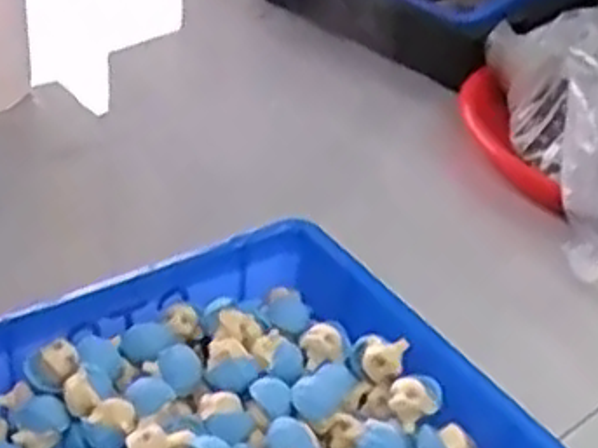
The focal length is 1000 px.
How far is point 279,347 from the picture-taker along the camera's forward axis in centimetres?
54.0

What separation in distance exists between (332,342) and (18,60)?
1.268 feet

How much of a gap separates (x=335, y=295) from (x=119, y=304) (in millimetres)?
130

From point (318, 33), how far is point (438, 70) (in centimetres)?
12.0

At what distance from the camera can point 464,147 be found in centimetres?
79.3

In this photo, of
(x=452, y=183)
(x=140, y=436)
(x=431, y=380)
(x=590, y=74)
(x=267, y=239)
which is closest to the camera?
(x=140, y=436)

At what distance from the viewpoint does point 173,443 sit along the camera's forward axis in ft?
1.581

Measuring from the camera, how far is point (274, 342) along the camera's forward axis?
0.551 m

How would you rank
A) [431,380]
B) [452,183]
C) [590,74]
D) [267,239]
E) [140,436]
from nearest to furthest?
[140,436] → [431,380] → [267,239] → [590,74] → [452,183]

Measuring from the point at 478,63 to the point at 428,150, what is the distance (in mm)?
85

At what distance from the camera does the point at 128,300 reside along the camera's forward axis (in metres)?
0.551

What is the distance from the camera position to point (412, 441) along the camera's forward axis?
51.6cm

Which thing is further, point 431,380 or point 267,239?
point 267,239

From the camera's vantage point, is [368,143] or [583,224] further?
[368,143]

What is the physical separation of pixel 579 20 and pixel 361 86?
17.9cm

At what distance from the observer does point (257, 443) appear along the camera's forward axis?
0.509 meters

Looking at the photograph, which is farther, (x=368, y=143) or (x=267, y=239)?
(x=368, y=143)

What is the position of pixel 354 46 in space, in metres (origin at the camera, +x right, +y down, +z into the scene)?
(0.048, -0.155, 0.875)

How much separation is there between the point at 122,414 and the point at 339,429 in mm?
110

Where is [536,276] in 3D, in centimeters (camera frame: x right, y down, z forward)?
(16.0, 3.4, 71.0)

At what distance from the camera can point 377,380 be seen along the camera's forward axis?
540mm

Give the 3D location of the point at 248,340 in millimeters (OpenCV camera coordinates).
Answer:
(-28, 63, 548)

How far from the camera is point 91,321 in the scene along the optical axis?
0.540 metres
